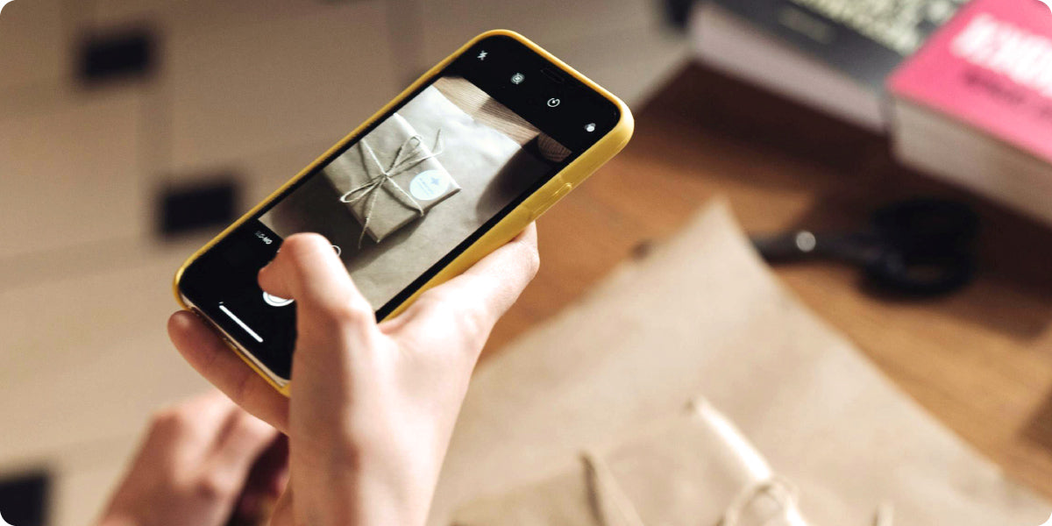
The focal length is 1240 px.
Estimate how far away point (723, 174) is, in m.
0.565
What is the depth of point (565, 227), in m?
0.557
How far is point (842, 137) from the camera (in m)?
0.567
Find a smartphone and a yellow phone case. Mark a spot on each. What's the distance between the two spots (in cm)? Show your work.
Smartphone: at (415, 191), depth ≈ 41.0 cm
Yellow phone case: at (504, 225), depth ≈ 39.9 cm
Difference across the image ≈ 3.2 cm
Depth difference = 41.0 - 39.9 = 1.1 cm
Distance = sqrt(difference across the image^2 + depth difference^2) = sqrt(3.2^2 + 1.1^2) = 3.4 cm
